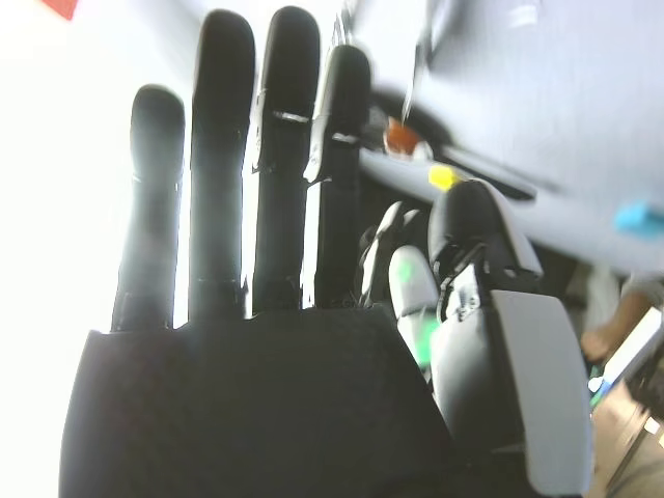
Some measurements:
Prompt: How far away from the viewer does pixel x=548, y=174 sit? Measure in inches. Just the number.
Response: 12.9

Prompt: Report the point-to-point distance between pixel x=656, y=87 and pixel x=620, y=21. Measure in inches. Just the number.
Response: 2.1

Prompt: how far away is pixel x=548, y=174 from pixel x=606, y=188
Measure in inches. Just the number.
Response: 2.1

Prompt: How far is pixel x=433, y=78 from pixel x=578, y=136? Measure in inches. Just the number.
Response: 4.7

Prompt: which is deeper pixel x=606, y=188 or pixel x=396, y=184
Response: pixel x=396, y=184

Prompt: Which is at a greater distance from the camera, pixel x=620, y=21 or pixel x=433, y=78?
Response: pixel x=433, y=78

